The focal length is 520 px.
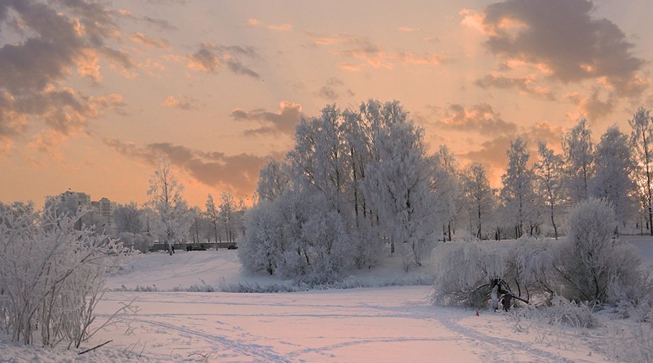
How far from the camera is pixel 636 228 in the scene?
54.6 meters

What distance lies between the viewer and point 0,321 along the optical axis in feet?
31.8

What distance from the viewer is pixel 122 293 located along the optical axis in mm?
23399

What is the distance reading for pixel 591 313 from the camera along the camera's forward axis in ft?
44.3

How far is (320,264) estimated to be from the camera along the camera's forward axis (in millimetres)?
33339

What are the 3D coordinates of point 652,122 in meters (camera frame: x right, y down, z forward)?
(27.00, -4.89, 41.98)

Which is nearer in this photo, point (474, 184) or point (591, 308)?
point (591, 308)

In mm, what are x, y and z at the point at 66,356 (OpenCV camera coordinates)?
(-3813, 2572, 7894)

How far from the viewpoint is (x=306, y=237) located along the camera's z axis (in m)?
34.8

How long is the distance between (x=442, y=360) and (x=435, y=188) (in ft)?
90.0

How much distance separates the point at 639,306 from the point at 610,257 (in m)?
1.89

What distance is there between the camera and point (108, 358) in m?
8.13

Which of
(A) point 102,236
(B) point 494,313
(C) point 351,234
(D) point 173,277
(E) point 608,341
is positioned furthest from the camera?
(D) point 173,277

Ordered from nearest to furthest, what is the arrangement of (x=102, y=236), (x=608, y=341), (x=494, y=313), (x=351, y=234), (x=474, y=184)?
1. (x=102, y=236)
2. (x=608, y=341)
3. (x=494, y=313)
4. (x=351, y=234)
5. (x=474, y=184)

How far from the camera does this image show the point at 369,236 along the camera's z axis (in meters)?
35.6

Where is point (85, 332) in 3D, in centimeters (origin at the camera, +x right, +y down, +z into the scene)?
(-403, 254, 899)

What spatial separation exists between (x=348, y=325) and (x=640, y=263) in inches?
414

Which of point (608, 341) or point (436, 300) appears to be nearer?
point (608, 341)

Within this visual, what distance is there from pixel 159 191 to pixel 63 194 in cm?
4250

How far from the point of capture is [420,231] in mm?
33521

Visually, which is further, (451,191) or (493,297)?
(451,191)

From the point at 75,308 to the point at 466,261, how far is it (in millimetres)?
12019

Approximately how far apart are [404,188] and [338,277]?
738 centimetres
